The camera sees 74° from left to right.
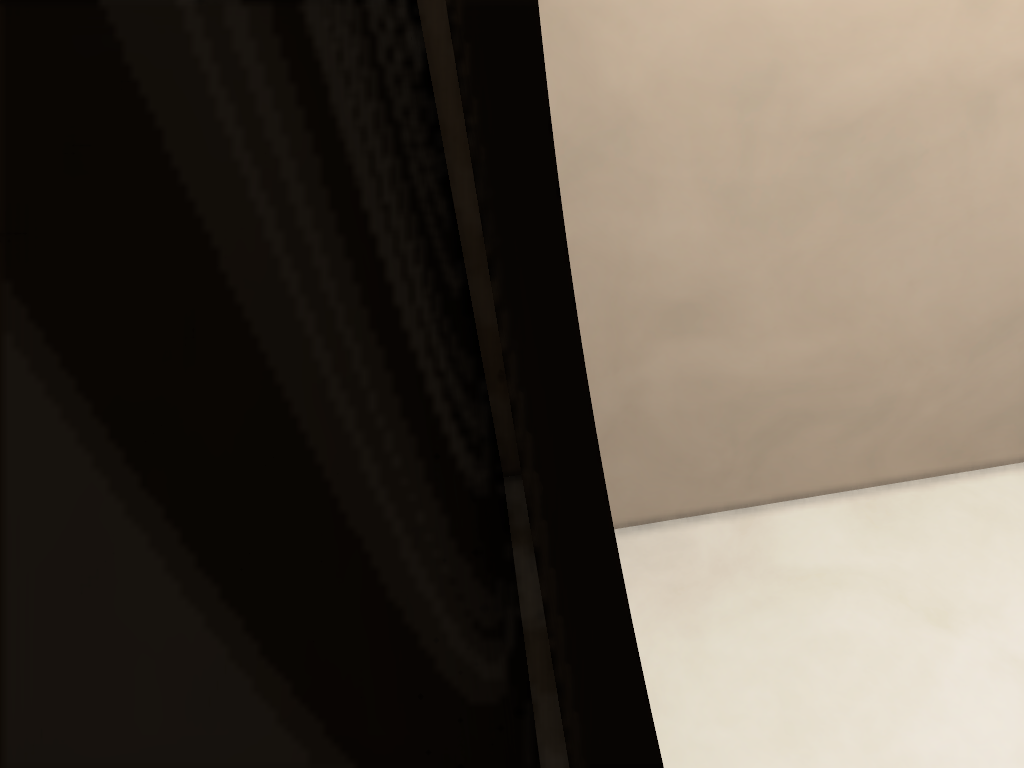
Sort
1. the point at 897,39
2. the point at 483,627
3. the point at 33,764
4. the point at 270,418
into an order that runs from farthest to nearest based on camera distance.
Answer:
the point at 897,39 → the point at 483,627 → the point at 270,418 → the point at 33,764

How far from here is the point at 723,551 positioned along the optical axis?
1.84 m

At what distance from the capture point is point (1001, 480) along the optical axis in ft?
6.30

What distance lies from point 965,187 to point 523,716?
56.04 inches

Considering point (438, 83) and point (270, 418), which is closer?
point (270, 418)

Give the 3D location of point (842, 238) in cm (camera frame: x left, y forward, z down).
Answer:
(-74.1, 152.0, -32.6)

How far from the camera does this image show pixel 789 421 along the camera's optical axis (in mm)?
1798

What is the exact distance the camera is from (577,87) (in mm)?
1293

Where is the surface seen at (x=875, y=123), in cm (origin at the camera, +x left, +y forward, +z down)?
(-74.3, 138.6, -53.2)

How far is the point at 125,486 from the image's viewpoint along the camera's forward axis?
100 mm

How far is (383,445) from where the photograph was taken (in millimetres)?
298

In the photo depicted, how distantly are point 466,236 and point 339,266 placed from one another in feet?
4.98

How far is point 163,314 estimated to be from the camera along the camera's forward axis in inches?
4.70

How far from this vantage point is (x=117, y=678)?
91 millimetres

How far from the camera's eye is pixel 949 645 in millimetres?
1538

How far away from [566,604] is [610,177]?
1.42 meters

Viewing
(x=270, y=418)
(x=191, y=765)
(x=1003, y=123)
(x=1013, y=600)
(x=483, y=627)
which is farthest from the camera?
(x=1013, y=600)

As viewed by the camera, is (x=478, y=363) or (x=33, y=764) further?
(x=478, y=363)

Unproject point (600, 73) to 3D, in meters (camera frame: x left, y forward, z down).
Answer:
(-0.168, 1.284, -0.588)

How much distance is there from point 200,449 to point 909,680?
1763mm

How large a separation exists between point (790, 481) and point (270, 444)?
77.51 inches

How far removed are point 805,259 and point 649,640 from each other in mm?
970

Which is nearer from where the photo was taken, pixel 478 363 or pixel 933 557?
pixel 478 363
